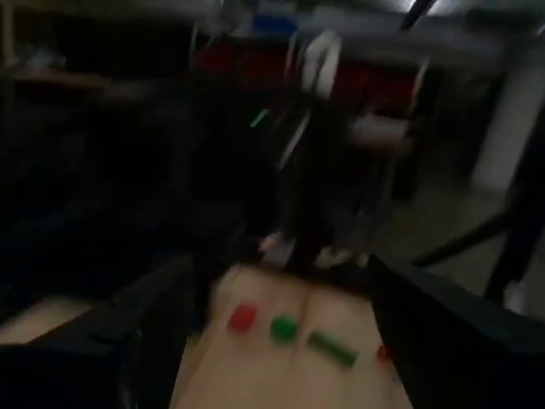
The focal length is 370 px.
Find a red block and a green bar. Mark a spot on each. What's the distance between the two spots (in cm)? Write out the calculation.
Red block: at (241, 323), depth ≈ 57.9 cm
Green bar: at (321, 342), depth ≈ 56.9 cm
Offset across the image ≈ 12.8 cm
Depth offset = 57.9 - 56.9 = 1.0 cm
Distance = √(offset across the image² + depth offset²) = √(12.8² + 1.0²) = 12.8 cm
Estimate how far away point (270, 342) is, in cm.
56.5
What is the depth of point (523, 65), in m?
4.40
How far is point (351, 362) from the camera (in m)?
0.54
